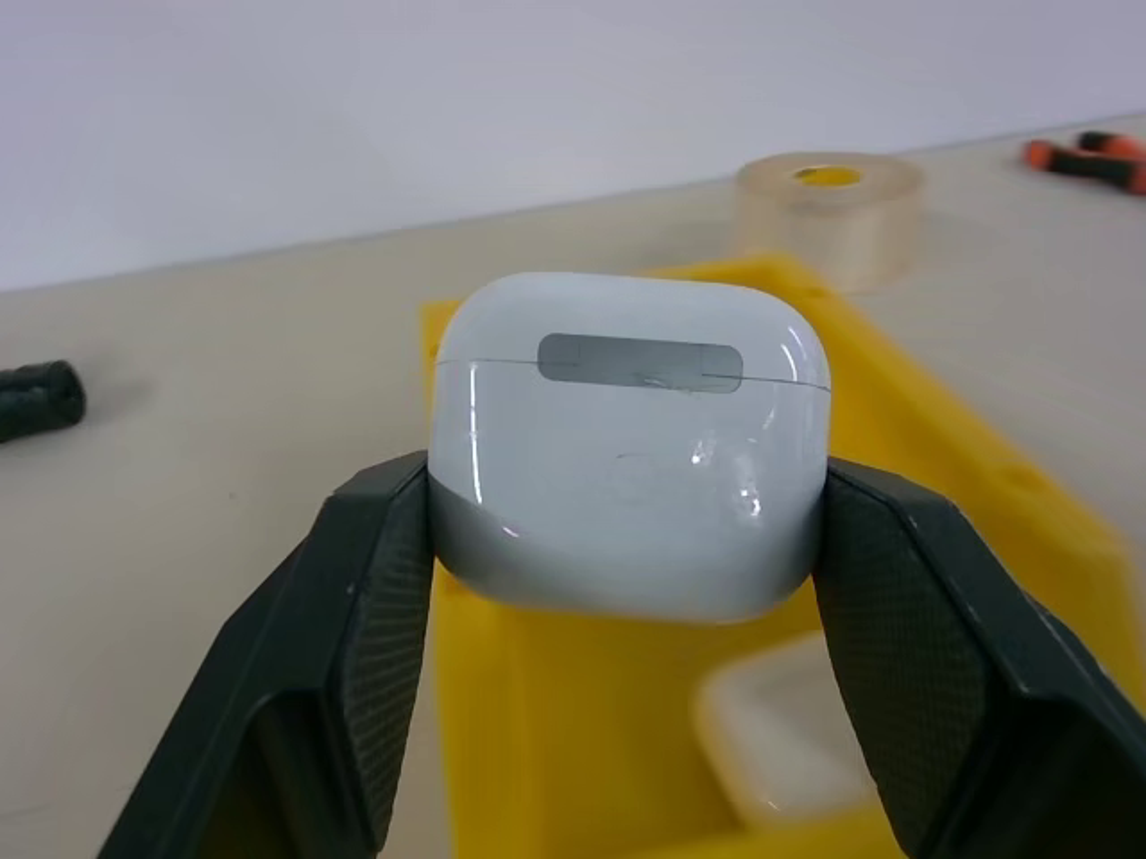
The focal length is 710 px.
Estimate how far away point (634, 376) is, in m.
0.090
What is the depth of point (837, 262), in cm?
37.7
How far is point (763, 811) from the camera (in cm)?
14.2
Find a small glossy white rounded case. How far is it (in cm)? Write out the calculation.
Position in the image: (629, 439)
Edge pixels: (432, 428), (826, 463)
Size in pixels = sqrt((826 - 432)**2 + (463 - 428)**2) = 396 px
Physical size ~ 5.1 cm
Depth = focal length * physical size / size in pixels = 710 * 5.1 / 396 = 9.1 cm
